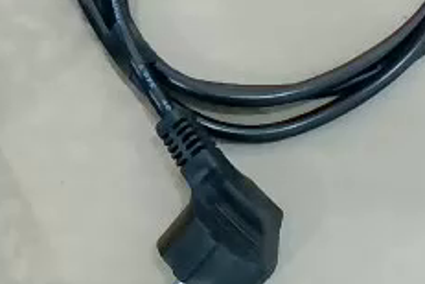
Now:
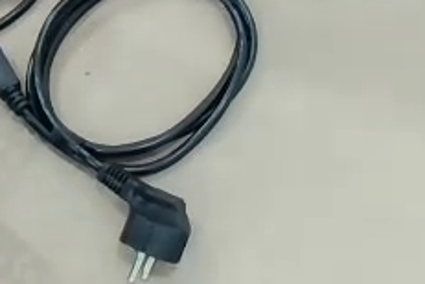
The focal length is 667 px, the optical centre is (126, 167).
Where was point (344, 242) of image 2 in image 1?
out of view
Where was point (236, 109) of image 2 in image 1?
[409, 83]
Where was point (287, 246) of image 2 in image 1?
out of view
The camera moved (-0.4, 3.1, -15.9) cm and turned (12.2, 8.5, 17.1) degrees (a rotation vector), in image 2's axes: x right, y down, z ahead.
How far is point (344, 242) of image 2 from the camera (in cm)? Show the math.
In image 1: out of view, so can't triangulate
Estimated depth ≈ 38.5 cm
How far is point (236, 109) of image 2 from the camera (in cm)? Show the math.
In image 1: (409, 83)
Lens distortion: too large to triangulate
Estimated depth ≈ 41.6 cm
